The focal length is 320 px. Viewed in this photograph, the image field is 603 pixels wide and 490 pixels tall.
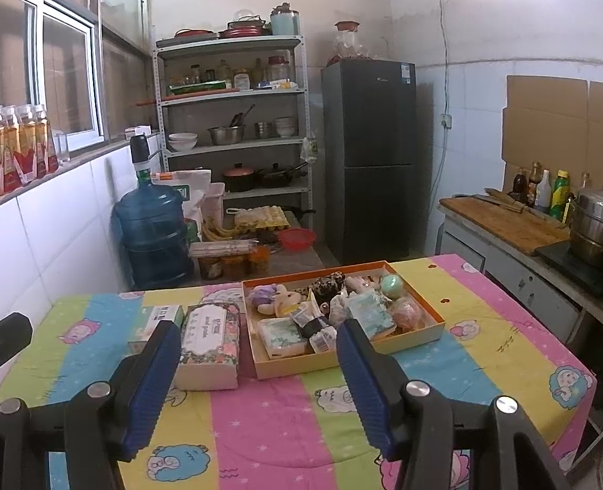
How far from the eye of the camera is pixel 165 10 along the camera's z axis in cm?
182.4

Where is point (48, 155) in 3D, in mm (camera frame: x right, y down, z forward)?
(-623, -226, 597)

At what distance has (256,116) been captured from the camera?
2313 millimetres

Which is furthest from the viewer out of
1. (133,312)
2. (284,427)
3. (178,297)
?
(178,297)

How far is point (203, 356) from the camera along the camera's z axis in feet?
1.252

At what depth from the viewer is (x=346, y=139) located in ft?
6.634

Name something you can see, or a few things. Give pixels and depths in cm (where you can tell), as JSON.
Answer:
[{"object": "steamer pot", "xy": [601, 218]}, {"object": "floral tissue box", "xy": [211, 339], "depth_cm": 41.3}, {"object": "plush bunny", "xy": [283, 301], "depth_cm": 54.0}, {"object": "green ball", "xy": [394, 284], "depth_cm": 56.0}, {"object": "orange tray", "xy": [428, 329], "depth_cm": 46.0}, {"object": "green-white box", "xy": [154, 319]}]

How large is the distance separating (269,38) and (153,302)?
190.5 cm

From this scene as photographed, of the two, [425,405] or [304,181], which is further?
[304,181]

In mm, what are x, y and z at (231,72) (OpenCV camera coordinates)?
(-493, -1284, 2116)

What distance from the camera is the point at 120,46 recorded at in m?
1.431

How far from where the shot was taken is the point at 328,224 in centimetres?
261.6

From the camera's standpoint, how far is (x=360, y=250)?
2.362m

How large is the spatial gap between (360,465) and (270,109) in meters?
2.412

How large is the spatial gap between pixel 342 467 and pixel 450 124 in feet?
7.214

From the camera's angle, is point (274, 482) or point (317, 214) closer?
point (274, 482)

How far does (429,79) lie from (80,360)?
252.0 centimetres

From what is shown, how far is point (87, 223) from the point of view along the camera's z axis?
0.835 metres
